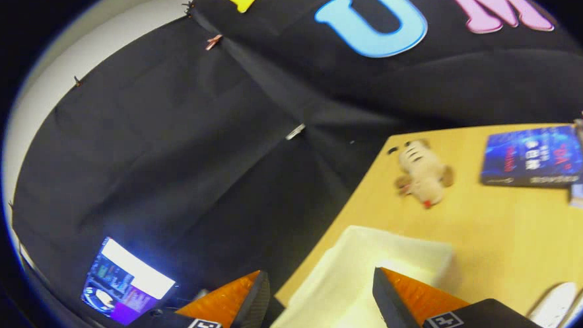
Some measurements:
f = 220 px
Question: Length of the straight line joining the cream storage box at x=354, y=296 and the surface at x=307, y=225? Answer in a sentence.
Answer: The Euclidean distance from the cream storage box at x=354, y=296 to the surface at x=307, y=225 measures 739 mm.

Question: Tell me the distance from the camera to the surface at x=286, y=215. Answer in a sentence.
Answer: The surface at x=286, y=215 is at a depth of 1056 mm.

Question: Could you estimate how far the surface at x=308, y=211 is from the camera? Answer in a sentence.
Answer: The depth of the surface at x=308, y=211 is 1096 mm.

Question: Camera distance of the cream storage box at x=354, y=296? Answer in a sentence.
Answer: The scene depth at the cream storage box at x=354, y=296 is 345 mm.

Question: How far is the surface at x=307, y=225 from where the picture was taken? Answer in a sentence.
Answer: The distance between the lens and the surface at x=307, y=225 is 1080 mm.

